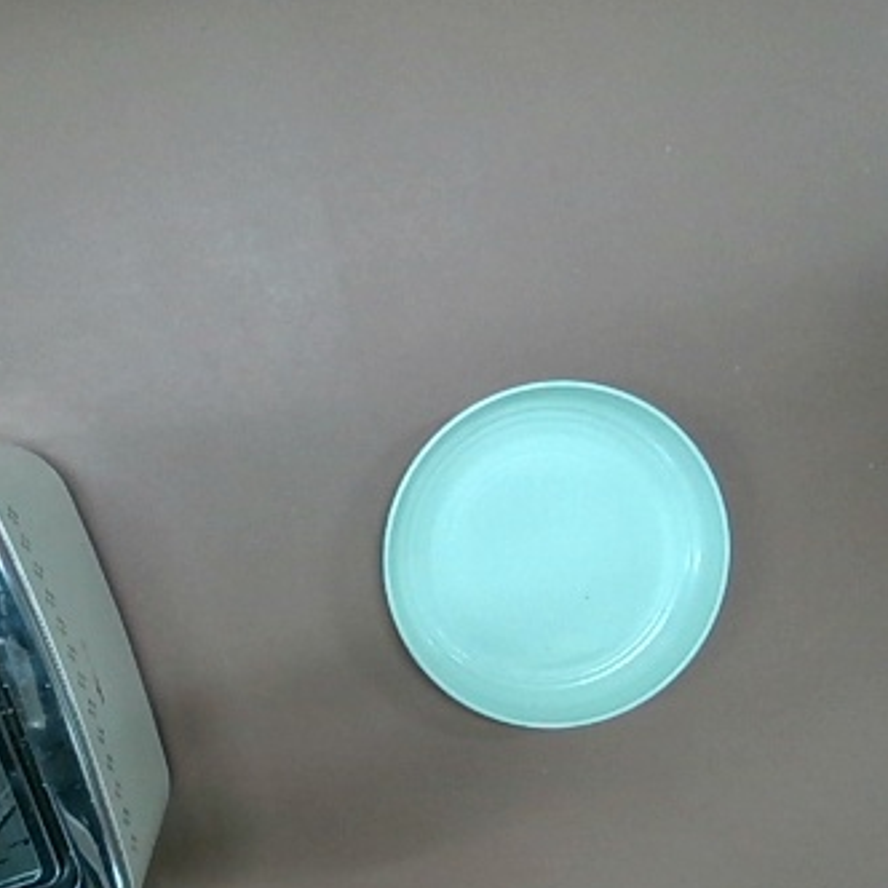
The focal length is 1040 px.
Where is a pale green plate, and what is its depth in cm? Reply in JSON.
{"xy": [555, 565], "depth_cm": 60.5}
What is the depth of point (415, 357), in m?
0.59
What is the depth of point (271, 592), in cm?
60.9
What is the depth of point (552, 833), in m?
0.63
